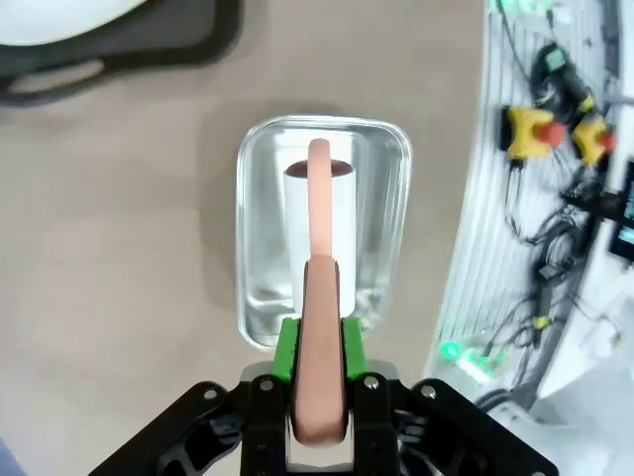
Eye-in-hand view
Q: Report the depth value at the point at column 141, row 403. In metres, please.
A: 0.335 metres
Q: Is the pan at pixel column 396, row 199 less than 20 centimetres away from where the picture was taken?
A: no
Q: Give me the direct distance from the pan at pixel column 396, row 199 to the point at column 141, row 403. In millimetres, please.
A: 334 millimetres
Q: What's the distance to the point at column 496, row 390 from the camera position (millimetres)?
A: 592 millimetres
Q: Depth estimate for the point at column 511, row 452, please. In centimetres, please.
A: 7.5 centimetres
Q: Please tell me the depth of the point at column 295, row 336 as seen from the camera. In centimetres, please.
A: 14.2 centimetres
